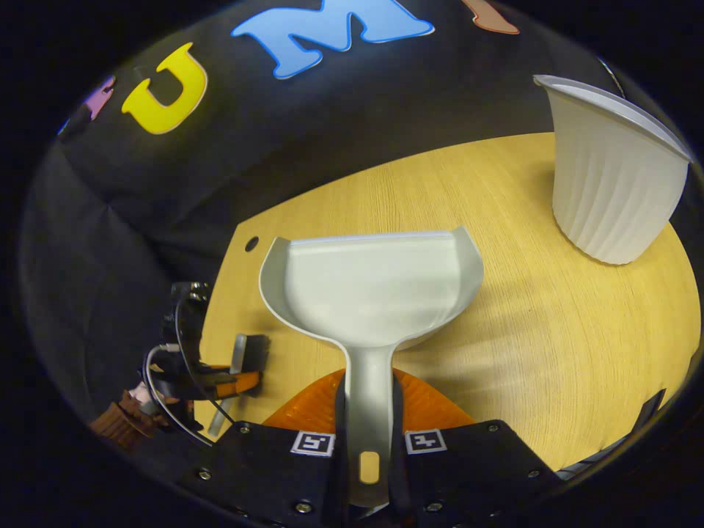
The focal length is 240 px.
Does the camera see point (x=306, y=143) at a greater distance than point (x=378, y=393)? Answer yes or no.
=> Yes.
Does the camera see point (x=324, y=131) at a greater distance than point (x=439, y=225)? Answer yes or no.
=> Yes.
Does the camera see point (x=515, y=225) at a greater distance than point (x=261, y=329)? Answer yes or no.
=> No.
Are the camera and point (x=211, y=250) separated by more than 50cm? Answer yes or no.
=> Yes.
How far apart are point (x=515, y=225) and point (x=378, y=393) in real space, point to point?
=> 32.2cm.
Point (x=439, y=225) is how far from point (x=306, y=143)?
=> 35.6cm.
